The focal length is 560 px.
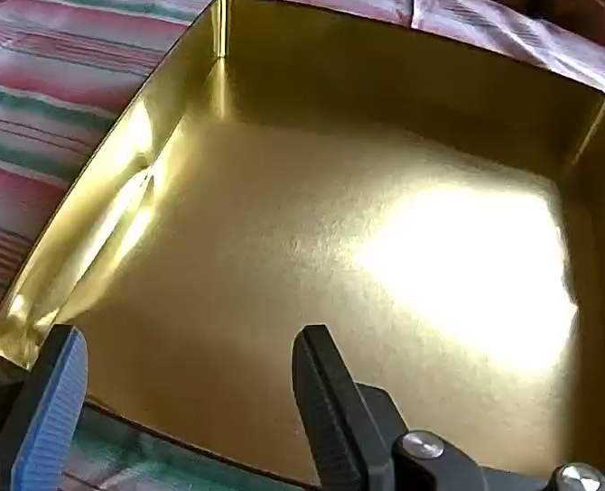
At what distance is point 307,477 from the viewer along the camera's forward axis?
22.1 centimetres

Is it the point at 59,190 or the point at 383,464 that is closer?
the point at 383,464

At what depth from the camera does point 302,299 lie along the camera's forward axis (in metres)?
0.269

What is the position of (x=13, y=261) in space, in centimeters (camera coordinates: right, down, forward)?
(-14.8, 1.1, 26.0)

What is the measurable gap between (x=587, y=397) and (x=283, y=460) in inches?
6.30

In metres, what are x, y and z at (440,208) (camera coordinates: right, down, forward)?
(0.080, -0.020, 0.316)

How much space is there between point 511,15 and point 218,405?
44.7 centimetres

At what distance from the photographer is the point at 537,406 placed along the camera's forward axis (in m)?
0.251

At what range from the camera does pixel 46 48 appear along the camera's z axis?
370mm

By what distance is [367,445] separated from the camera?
8.4 centimetres

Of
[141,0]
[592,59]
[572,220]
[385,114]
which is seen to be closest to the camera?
[572,220]

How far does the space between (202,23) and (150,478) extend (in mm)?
260

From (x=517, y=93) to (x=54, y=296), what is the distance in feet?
1.016

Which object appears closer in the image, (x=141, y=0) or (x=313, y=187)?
(x=313, y=187)

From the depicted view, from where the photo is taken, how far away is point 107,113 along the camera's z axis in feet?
1.102

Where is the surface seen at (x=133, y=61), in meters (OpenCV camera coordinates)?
(-0.119, -0.132, 0.368)

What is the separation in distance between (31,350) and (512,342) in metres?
0.232

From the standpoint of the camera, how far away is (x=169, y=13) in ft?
1.343

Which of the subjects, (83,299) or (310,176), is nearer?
(83,299)

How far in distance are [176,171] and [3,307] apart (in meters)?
0.143

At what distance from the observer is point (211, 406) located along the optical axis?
230mm

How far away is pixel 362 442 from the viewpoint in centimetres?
8.4

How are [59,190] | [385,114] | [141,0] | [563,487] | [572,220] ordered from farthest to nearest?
[141,0] > [385,114] > [572,220] > [59,190] > [563,487]
